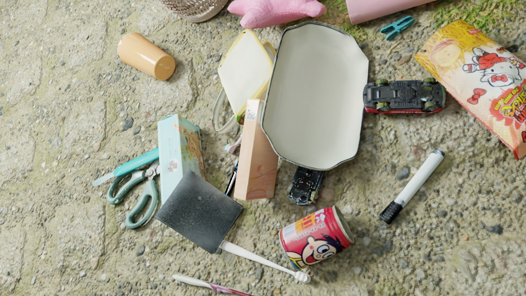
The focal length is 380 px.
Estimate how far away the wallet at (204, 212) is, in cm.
63.2
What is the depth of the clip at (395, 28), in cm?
64.1
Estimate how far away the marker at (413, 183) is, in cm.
54.6
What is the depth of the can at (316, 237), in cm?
55.6
